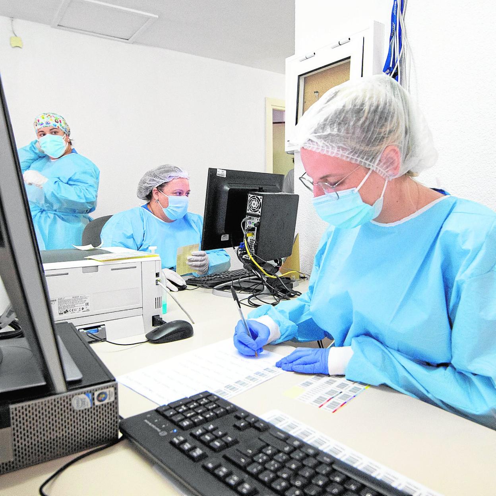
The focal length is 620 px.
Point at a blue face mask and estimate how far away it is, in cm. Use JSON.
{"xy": [348, 207], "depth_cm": 131.8}
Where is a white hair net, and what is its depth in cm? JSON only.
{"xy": [368, 127], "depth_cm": 128.3}
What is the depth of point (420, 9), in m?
1.711
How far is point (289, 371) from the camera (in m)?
1.253
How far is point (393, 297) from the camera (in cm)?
128.2
